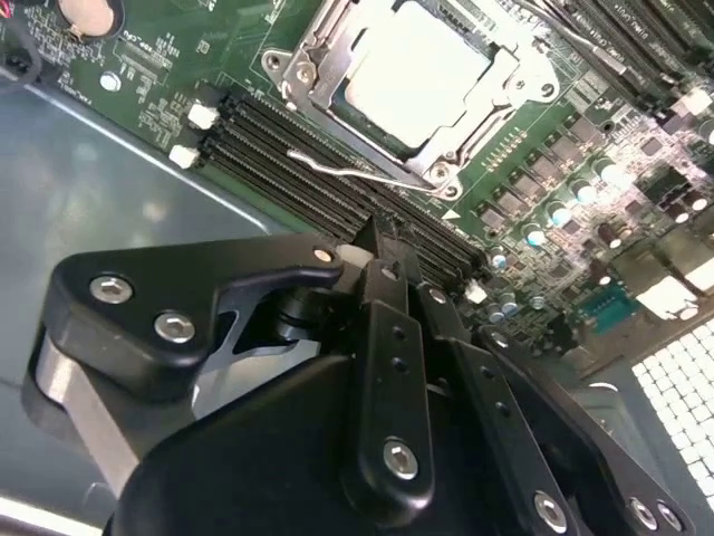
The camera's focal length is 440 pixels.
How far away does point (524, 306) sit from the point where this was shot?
Roughly 9.5 inches from the viewpoint.
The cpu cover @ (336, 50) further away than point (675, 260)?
No
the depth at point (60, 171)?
7.6 inches or so.
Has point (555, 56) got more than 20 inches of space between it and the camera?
No
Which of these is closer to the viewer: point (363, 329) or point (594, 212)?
That's point (363, 329).
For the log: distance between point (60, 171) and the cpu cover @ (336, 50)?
Somewhere around 5.2 inches.
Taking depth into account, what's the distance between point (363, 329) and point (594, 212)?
6.4 inches or so.
